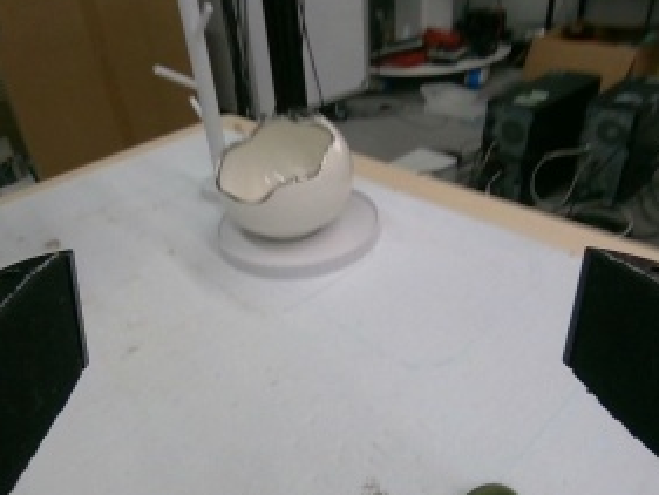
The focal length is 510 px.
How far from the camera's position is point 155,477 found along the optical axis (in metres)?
0.301

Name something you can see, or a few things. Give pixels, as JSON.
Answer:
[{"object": "white eggshell-shaped bowl", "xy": [284, 174]}]

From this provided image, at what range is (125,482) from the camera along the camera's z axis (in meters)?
0.299

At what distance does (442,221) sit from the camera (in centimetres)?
52.7

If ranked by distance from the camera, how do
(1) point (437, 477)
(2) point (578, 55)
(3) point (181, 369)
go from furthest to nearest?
(2) point (578, 55) > (3) point (181, 369) > (1) point (437, 477)

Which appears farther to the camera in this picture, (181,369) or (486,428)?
(181,369)

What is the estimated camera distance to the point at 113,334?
0.417 meters

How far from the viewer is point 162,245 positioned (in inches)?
21.06

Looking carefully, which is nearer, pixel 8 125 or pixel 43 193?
pixel 43 193

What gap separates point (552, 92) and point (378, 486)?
1.688 meters

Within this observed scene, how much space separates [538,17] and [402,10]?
76.4 centimetres

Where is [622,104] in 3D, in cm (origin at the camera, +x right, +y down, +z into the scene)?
(86.6, -42.7, 162.5)

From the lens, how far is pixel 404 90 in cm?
302.9

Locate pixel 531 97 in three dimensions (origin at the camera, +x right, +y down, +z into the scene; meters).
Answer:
(0.624, -0.471, 1.678)

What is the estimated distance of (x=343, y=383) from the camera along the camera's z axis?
357mm

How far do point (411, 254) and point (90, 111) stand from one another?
1836 mm

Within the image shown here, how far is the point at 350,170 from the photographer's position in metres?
0.482

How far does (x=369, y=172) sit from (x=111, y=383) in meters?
0.411
